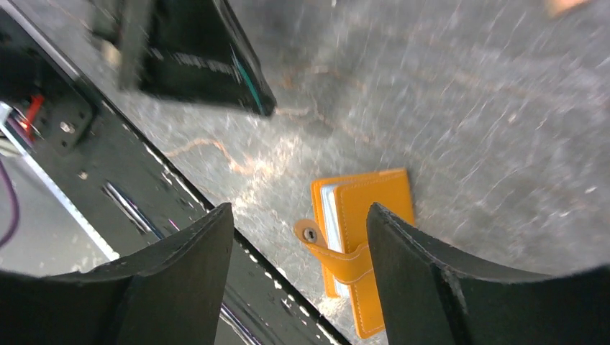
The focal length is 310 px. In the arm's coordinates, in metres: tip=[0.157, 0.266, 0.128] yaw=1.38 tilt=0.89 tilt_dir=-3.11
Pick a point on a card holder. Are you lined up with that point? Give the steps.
Card holder: at (380, 187)
Going straight down, the gripper lands at: (326, 195)
Gap right in the picture ≈ 0.035 m
Gap up in the picture ≈ 0.005 m
Picture right, in the arm's axes = (cos(yaw), sin(yaw)) = (cos(1.38), sin(1.38)) = (0.190, 0.982)
Picture up, in the arm's axes = (-sin(yaw), cos(yaw)) = (-0.982, 0.190)
Move = gap right × picture right + gap up × picture up = 0.035 × (0.190, 0.982) + 0.005 × (-0.982, 0.190) = (0.002, 0.035) m
Goal = tip + move = (0.157, 0.266) + (0.002, 0.035) = (0.159, 0.301) m
Distance to move = √(0.002² + 0.035²) = 0.035 m
Lined up (within 0.02 m)? 0.035 ≥ 0.02, so no
